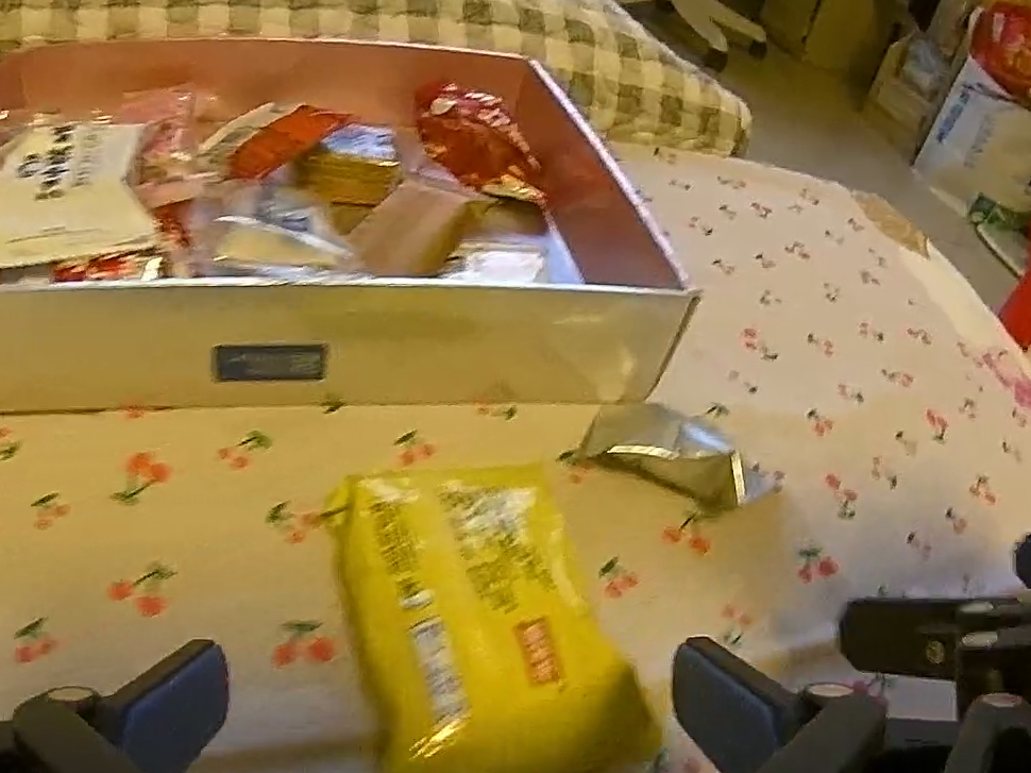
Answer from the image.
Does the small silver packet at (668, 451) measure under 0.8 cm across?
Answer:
No
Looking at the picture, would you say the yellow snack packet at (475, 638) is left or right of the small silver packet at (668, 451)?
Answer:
Left
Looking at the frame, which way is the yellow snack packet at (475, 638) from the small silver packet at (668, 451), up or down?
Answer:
Down
